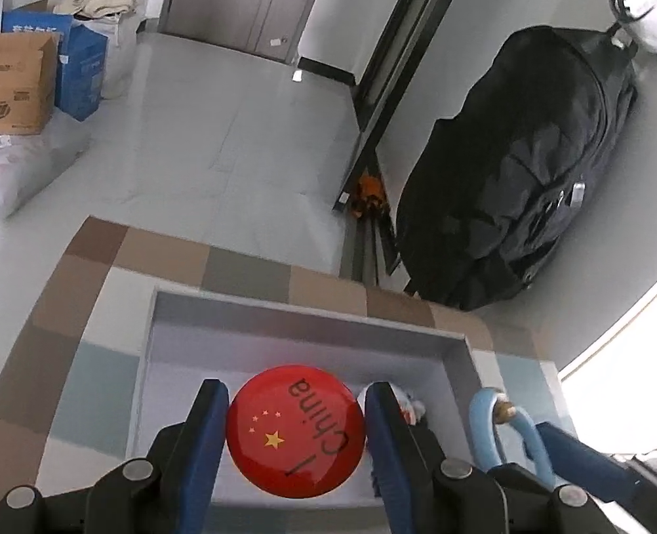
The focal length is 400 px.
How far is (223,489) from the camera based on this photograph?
171mm

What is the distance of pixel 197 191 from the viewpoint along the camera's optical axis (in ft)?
3.353

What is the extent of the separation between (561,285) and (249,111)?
53.64 inches

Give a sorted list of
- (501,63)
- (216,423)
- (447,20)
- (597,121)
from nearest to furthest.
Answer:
1. (216,423)
2. (597,121)
3. (501,63)
4. (447,20)

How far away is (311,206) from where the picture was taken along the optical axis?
3.842 feet

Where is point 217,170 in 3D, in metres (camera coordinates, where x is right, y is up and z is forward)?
(-0.319, 0.284, 1.127)

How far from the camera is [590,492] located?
0.125 metres

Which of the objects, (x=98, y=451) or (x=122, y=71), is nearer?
(x=98, y=451)

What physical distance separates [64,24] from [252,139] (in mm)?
751

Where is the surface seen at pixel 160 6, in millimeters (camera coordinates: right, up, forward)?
(-919, 1533, 1835)

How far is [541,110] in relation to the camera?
402 mm

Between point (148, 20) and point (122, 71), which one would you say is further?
point (148, 20)

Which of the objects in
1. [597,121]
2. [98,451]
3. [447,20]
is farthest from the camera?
[447,20]

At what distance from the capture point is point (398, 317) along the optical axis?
316mm

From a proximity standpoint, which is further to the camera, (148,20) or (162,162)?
(148,20)

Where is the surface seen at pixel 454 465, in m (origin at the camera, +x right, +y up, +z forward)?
(0.028, -0.041, 0.075)

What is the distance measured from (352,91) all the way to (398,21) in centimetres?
52.0

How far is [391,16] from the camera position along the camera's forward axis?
70.48 inches

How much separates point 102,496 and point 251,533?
0.131 meters

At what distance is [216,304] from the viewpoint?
18.2 centimetres

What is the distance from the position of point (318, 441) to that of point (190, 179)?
105.8cm

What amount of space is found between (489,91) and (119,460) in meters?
0.582

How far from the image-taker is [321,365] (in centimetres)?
22.7
